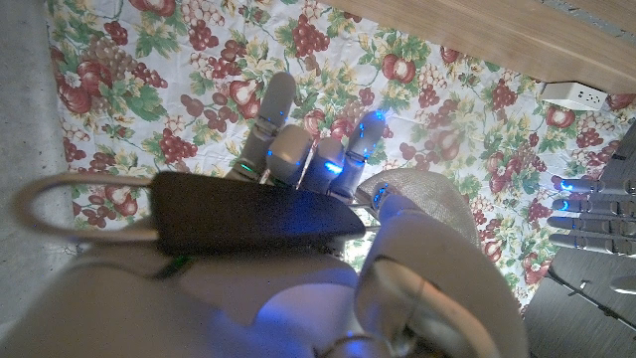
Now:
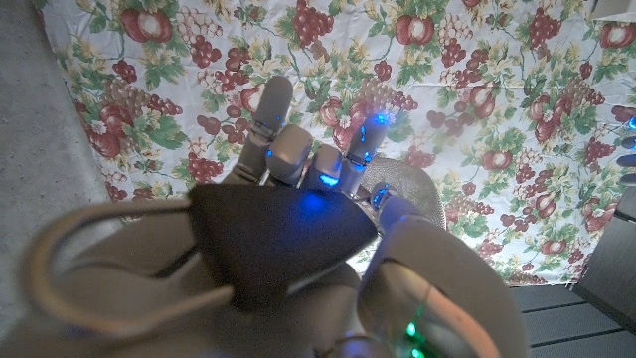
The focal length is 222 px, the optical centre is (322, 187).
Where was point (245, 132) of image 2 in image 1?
[228, 121]
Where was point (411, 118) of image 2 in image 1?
[386, 145]
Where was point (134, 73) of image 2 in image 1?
[126, 36]
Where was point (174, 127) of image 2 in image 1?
[155, 99]
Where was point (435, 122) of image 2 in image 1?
[406, 154]
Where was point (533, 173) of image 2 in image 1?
[485, 219]
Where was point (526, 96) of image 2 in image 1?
[485, 150]
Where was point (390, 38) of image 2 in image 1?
[376, 70]
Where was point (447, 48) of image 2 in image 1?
[424, 91]
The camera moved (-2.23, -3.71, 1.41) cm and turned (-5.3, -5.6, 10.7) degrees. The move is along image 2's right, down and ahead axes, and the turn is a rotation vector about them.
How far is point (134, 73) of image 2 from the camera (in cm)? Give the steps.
Match in image 1: (126, 36)
Lens distortion: small, but non-square pixels can throw off triangulation
Depth ≈ 49.2 cm
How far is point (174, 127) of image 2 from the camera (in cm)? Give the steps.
Match in image 1: (155, 99)
Lens distortion: small, but non-square pixels can throw off triangulation
Depth ≈ 54.2 cm
